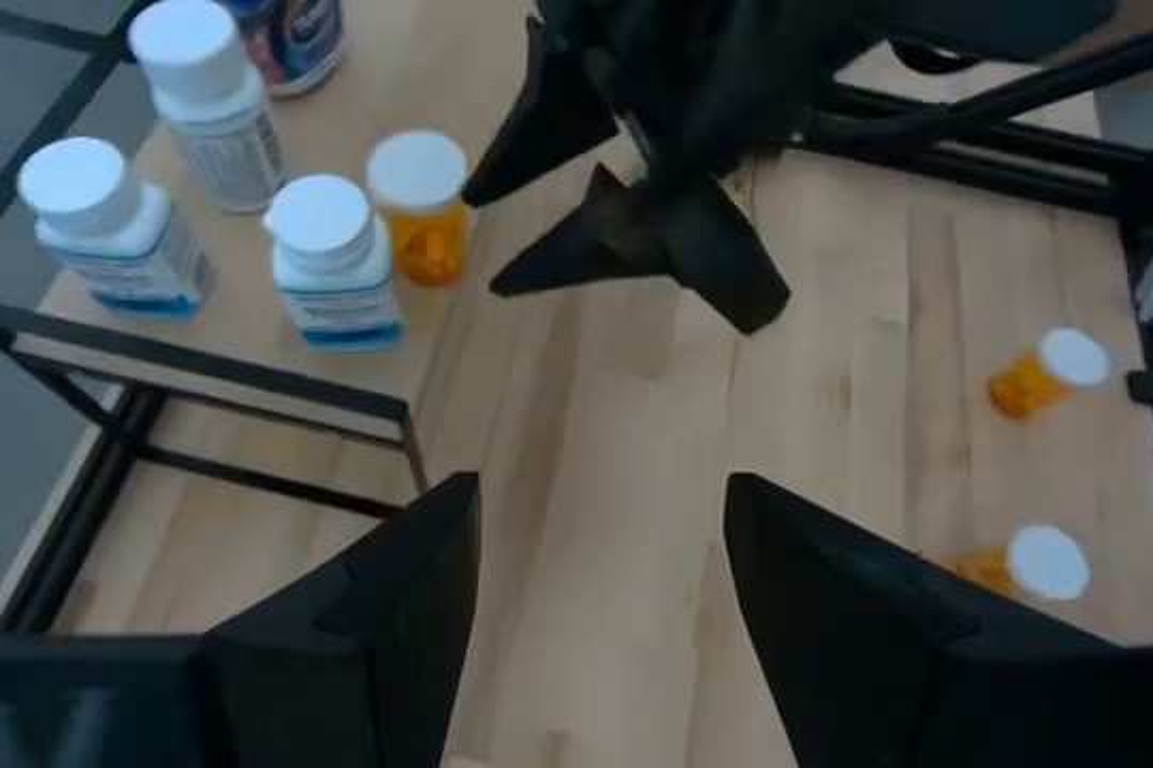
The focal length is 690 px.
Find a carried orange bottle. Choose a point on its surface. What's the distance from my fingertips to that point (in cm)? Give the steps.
Where the fingertips would meet: at (615, 511), depth ~ 11.0 cm
Carried orange bottle: at (1066, 365), depth ~ 47.3 cm
Ahead = object depth - fingertip depth = 47.3 - 11.0 = 36.3 cm
Right of the fingertips ~ 34.6 cm
Down from the fingertips ~ -3.6 cm
Distance = sqrt(ahead**2 + right**2 + down**2) = sqrt(36.3**2 + 34.6**2 + (-3.6)**2) = 50.3 cm
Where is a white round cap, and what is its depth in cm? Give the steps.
Pixel: (415, 163)
Edge pixels: (368, 171), (466, 171)
Span in the image = 466 - 368 = 98 px
Real span ~ 4.4 cm
Distance from the camera = focal length * real span / span in the image = 690 * 4.4 / 98 = 31.0 cm
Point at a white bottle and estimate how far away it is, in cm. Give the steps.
Pixel: (208, 86)
Edge pixels: (169, 125), (261, 81)
Span in the image = sqrt((261 - 169)**2 + (125 - 81)**2) = 102 px
Real span ~ 4.7 cm
Distance from the camera = focal length * real span / span in the image = 690 * 4.7 / 102 = 31.8 cm
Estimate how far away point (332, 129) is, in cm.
39.9
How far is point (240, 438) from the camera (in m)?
0.470
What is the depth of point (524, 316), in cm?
52.9
